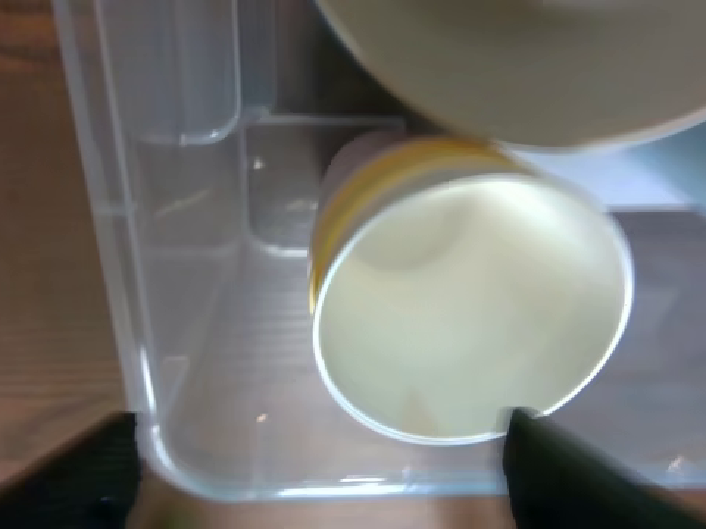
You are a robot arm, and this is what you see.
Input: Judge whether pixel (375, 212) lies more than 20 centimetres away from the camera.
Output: no
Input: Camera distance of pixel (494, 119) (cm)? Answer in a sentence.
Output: Its depth is about 14.1 centimetres.
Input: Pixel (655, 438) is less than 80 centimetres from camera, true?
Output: yes
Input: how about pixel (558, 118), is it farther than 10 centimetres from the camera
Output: yes
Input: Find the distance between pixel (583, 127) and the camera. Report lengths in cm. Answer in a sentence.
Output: Its depth is about 14.4 centimetres.
